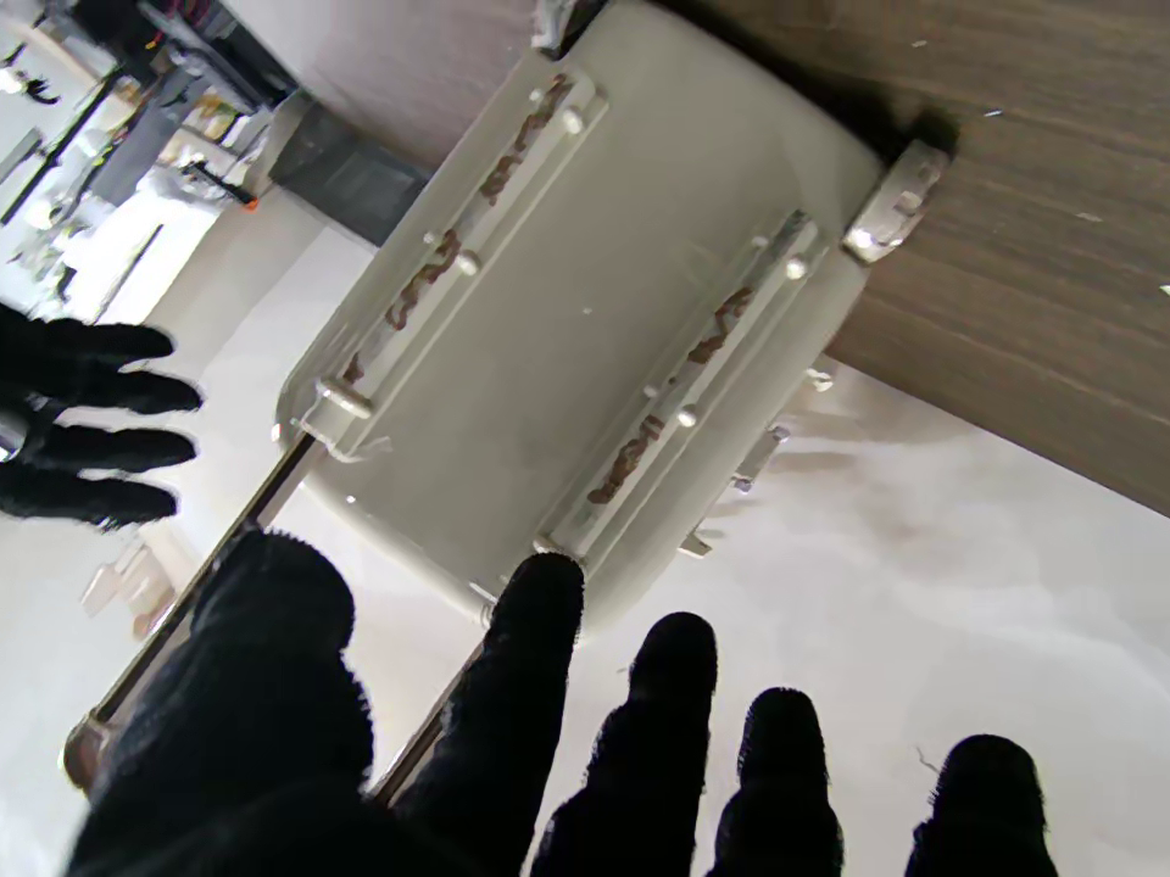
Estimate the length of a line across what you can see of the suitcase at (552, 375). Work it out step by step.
True span ≈ 24.4 cm
Opposite edges: (414, 573), (765, 72)
Apparent span = √((765 - 414)² + (573 - 72)²) = 612 px
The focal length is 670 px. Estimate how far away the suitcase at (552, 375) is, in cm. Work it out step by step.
Distance = focal length × true span / apparent span = 670 × 24.4 / 612 = 26.7 cm
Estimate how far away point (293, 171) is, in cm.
95.0
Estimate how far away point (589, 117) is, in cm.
26.3
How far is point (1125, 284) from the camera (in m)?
0.27
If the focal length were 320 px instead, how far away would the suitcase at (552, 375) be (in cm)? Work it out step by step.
Distance = focal length × true span / apparent span = 320 × 24.4 / 612 = 12.8 cm
